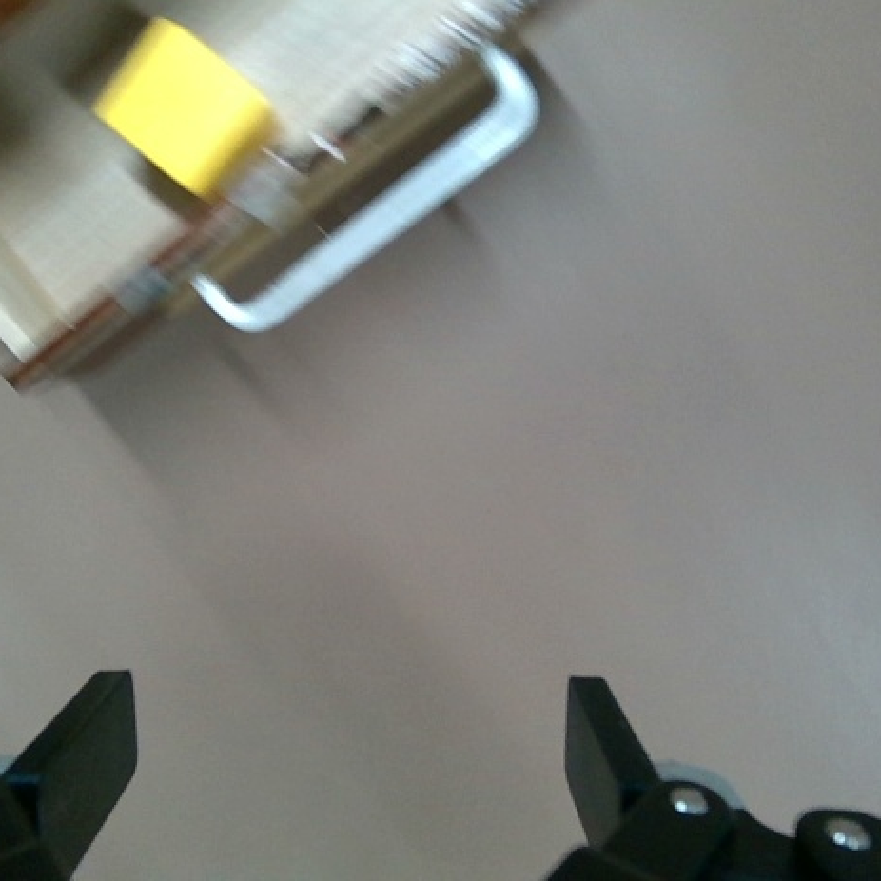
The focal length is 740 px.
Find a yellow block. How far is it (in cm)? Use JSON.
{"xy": [196, 118], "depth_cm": 29.3}
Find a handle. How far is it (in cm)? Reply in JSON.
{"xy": [505, 124], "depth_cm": 29.8}
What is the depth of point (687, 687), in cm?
50.2
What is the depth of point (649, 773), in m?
0.116
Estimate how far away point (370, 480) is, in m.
0.488
